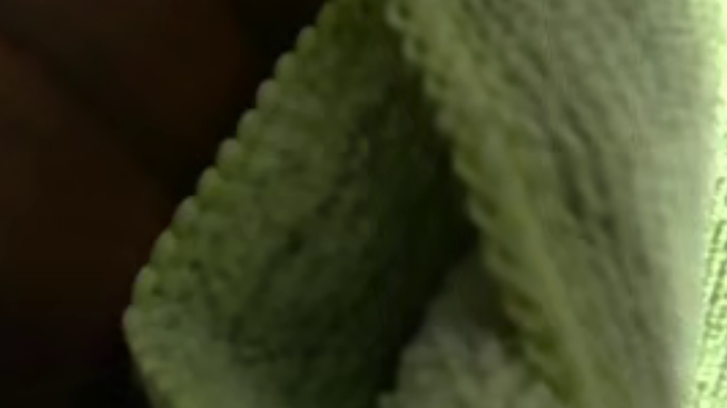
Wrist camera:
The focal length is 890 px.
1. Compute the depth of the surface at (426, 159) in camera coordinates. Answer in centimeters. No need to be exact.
approx. 7 cm
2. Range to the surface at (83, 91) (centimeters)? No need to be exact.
approx. 6 cm
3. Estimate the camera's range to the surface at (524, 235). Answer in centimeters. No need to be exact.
approx. 6 cm
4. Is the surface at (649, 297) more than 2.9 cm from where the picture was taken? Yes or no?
yes
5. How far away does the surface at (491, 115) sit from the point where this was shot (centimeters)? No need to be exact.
approx. 7 cm
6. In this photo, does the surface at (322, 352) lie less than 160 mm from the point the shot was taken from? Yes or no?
yes
